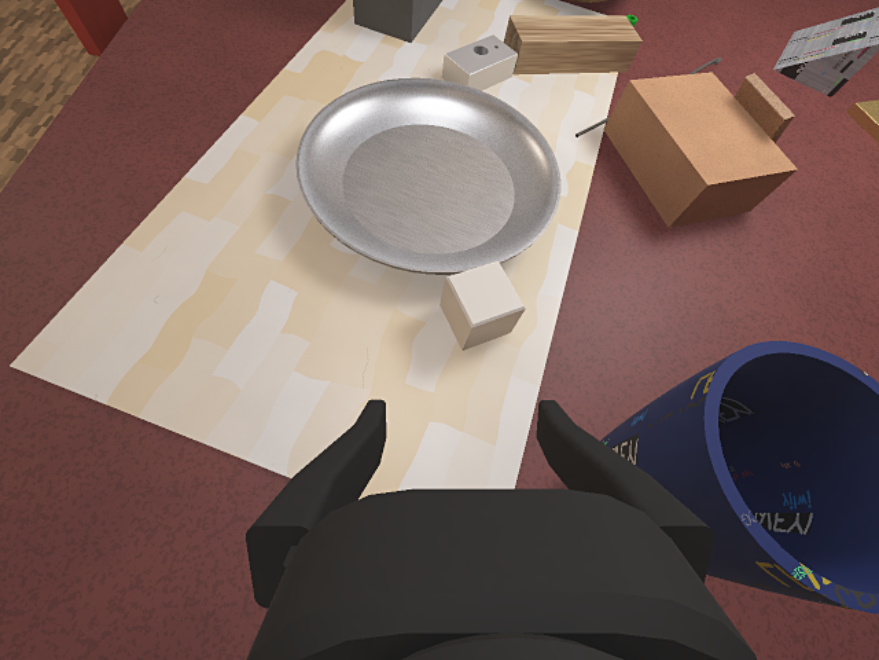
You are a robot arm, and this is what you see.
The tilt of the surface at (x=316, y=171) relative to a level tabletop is 33°.
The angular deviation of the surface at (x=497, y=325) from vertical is 1°.
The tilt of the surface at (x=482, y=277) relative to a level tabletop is 0°.
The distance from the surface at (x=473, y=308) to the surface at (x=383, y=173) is 16.0 cm.
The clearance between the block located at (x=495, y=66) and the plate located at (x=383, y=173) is 2.1 cm.
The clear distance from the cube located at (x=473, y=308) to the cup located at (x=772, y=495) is 8.5 cm.
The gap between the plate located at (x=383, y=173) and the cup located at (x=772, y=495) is 12.8 cm.
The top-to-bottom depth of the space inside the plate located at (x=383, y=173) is 2.2 cm.
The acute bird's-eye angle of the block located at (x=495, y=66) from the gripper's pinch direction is 40°.
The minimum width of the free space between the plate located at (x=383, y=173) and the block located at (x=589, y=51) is 8.3 cm.
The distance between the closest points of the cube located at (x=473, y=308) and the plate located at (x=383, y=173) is 0.4 cm.
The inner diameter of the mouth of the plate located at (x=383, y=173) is 20.2 cm.
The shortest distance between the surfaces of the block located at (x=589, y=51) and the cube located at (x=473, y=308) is 26.7 cm.
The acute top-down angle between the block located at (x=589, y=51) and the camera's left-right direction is 12°.
